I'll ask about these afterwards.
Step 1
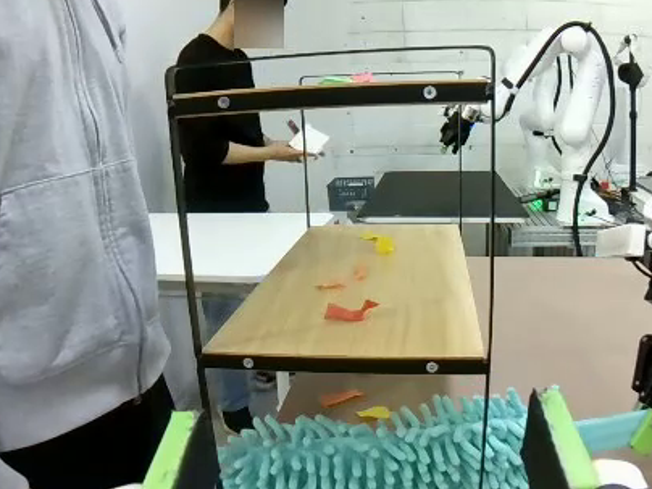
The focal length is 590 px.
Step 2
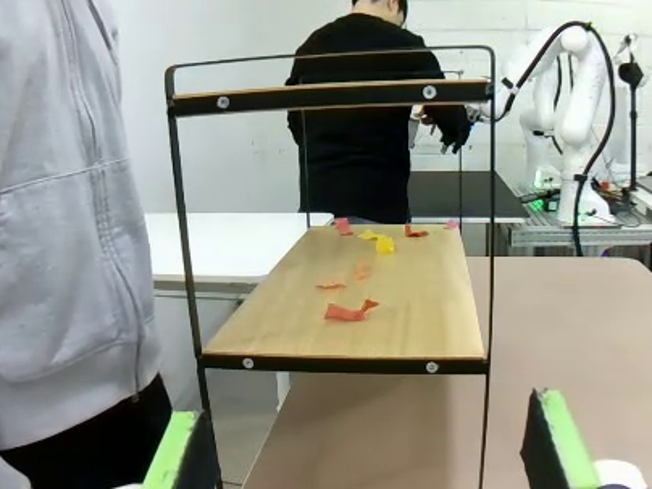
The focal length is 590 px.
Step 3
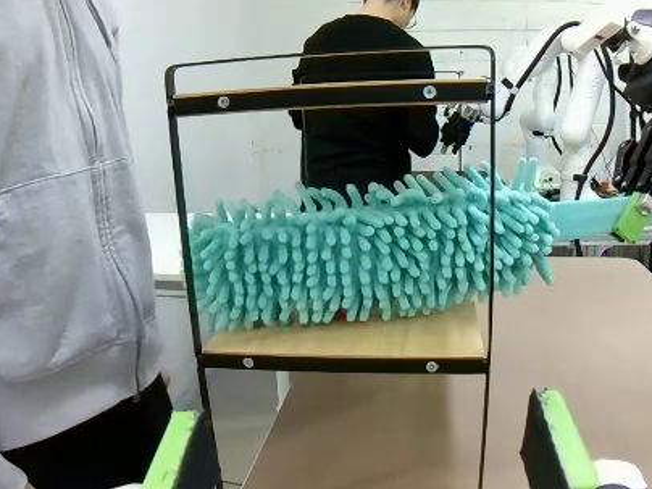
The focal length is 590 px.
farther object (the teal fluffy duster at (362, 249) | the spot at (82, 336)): the spot at (82, 336)
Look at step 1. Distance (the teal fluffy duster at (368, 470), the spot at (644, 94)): 371 centimeters
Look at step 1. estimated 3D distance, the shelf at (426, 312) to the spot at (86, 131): 38 centimeters
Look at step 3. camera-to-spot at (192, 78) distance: 256 centimeters
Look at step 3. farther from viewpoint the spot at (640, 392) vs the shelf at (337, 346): the spot at (640, 392)
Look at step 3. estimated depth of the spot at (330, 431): 58 centimeters
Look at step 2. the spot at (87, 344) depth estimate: 56 centimeters
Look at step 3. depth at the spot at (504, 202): 41 centimeters
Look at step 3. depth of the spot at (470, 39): 342 centimeters
